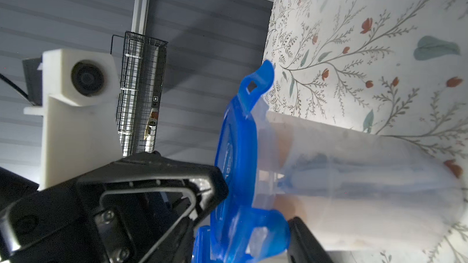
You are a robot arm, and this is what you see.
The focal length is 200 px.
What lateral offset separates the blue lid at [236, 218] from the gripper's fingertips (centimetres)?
0.3 left
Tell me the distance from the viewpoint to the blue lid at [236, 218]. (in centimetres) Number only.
8.5
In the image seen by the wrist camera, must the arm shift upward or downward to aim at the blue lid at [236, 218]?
up
